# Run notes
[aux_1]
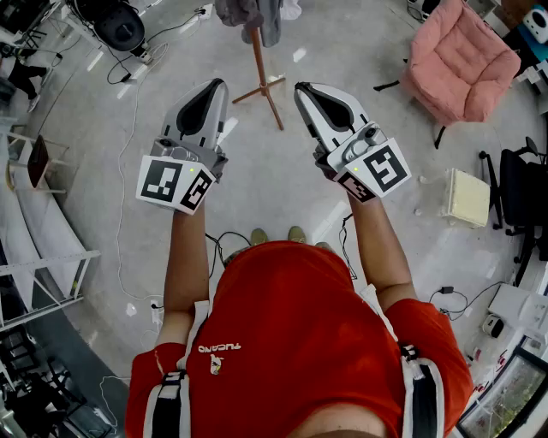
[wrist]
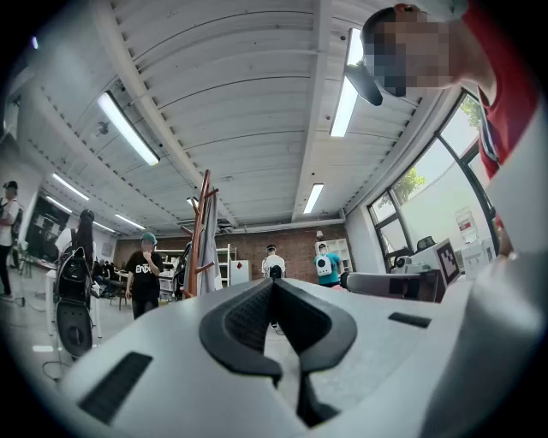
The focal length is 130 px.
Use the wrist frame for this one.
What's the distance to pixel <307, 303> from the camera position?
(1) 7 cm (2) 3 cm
(1)
